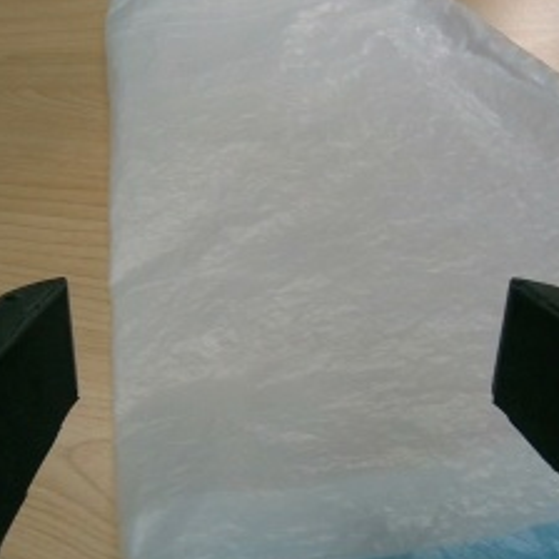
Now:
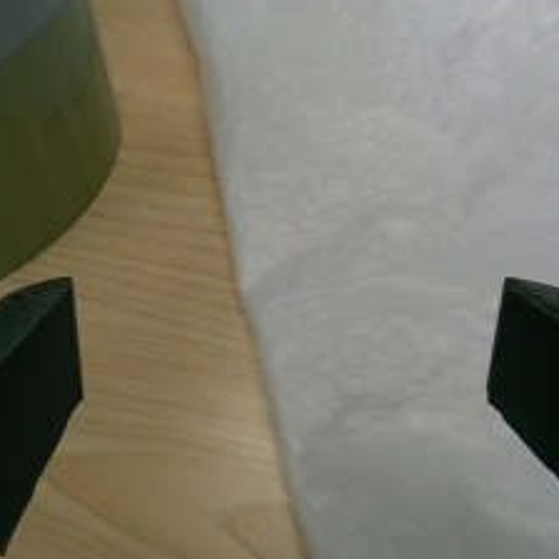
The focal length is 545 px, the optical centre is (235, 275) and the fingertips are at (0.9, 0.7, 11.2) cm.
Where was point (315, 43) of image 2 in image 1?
[204, 98]
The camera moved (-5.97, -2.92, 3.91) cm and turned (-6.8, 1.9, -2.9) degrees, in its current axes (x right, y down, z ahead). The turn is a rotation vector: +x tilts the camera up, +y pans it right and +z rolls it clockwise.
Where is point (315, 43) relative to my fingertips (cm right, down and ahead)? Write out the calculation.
In image 1: (204, 98)
Lens distortion: small
Without the rotation = (204, 98) rotated by (6.8, -1.9, 2.9) degrees = (195, 21)
Disparity in x = 195 - 315 = -120 px
Pixels from centre = 195 - 235 = -40 px
Depth = (focal length * move right - pixels from centre * move ahead) / disparity = (545 * (-5.97) - (-40) * 3.91) / (-120) = (-3253.65 - (-156.4)) / (-120) = -3097.25 / (-120) = 25.8 cm
Right of the camera = (x - centre x) * depth / focal length = (315 - 235) * 25.8 / 545 = 3.8 cm
Down from the camera = (y - centre y) * depth / focal length = (43 - 275) * 25.8 / 545 = -11.0 cm
Offset = (right, down, depth) - fingertips = (3.8, -11.0, 25.8) - (0.9, 0.7, 11.2) = (2.9, -11.7, 14.6) cm
Would closing now pinch that exact spot? no
